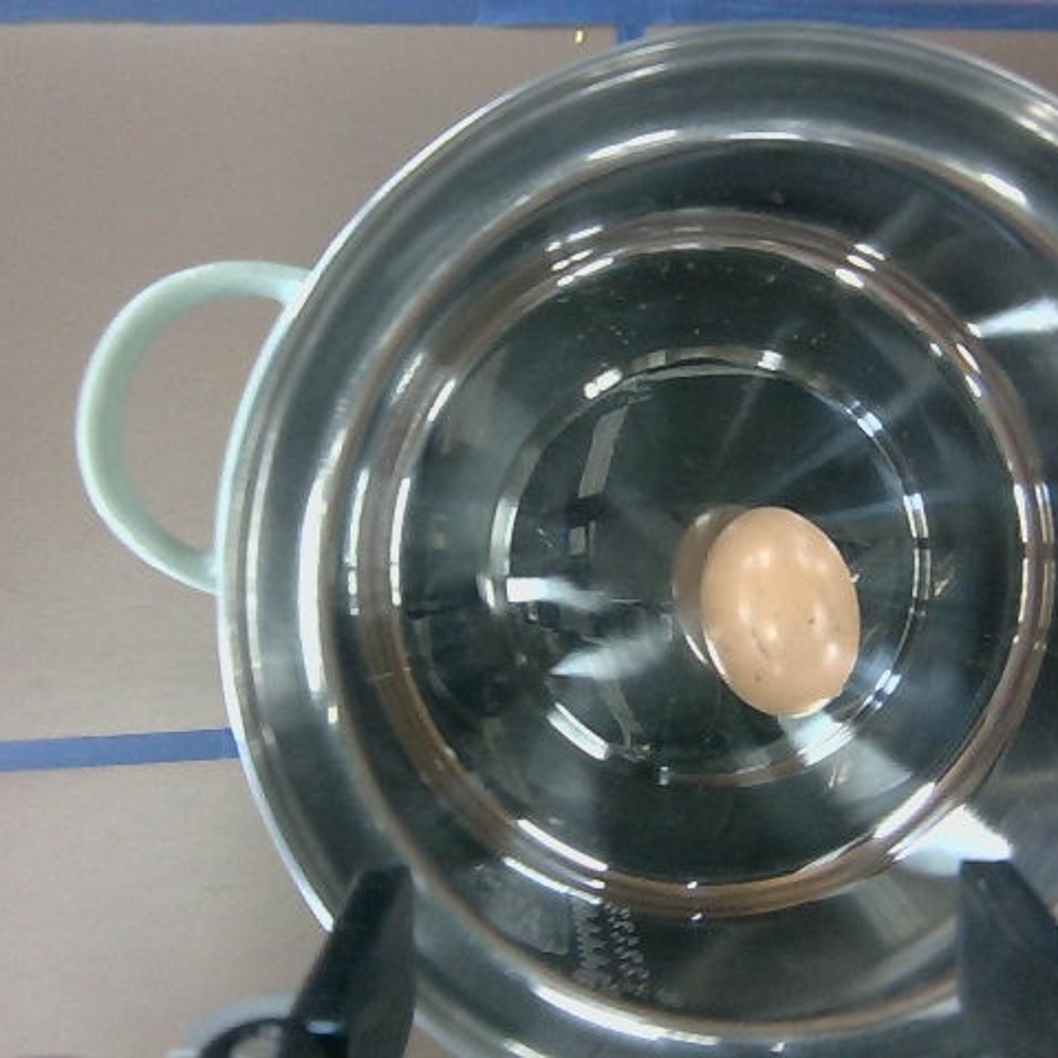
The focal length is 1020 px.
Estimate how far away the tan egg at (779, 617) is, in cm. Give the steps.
Real size ≈ 5.4 cm
Edges: (779, 508), (779, 715)
Size in the image = 715 − 508 = 207 px
Distance from the camera = focal length × real size / size in the image = 1020 × 5.4 / 207 = 26.6 cm
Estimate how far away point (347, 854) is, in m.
0.213
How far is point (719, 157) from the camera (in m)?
0.233
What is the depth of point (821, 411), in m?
0.302
